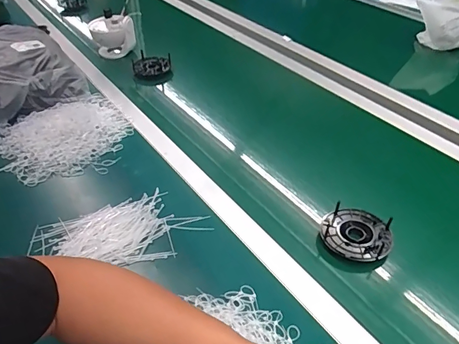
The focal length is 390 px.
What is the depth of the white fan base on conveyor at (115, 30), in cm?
112.0
